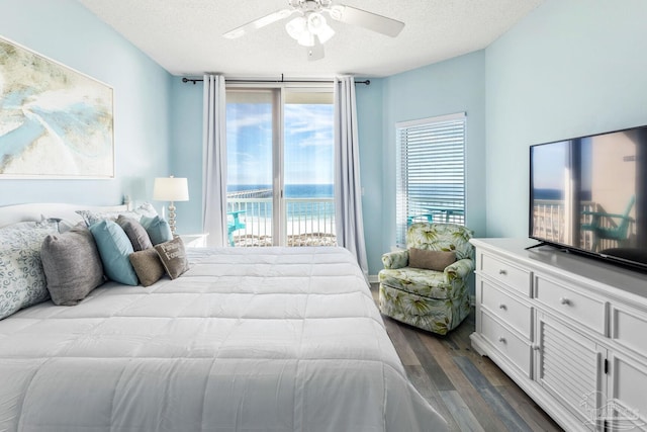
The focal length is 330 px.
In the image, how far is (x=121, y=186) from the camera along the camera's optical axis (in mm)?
3143

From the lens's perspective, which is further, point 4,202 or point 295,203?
point 295,203

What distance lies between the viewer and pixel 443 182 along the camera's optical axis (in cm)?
385

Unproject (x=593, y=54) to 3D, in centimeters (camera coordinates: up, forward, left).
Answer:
(105, 212, -176)

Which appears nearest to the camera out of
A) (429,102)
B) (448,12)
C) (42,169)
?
(42,169)

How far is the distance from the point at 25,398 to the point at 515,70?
12.6 ft

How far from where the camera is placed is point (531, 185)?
2371mm

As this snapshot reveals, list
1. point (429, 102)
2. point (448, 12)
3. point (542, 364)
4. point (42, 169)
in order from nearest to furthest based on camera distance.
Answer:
point (542, 364)
point (42, 169)
point (448, 12)
point (429, 102)

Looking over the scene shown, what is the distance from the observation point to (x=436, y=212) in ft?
12.9

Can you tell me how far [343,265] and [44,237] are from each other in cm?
172

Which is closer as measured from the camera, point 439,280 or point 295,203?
point 439,280

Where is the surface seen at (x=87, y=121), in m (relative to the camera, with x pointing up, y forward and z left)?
(0.75, 2.59, 1.88)

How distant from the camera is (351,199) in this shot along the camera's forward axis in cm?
423

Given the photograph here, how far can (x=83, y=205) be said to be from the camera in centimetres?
255

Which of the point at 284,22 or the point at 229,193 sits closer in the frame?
the point at 284,22

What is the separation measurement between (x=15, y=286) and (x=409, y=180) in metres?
3.70

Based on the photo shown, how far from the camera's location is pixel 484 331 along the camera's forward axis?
2494 millimetres

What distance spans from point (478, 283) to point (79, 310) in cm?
261

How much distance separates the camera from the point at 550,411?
1.75m

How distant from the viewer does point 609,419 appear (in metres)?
1.41

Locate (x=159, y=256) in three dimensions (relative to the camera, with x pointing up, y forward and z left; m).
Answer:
(-0.25, 2.04, 1.03)

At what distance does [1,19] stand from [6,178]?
0.93 metres

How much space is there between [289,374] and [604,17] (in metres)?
2.75
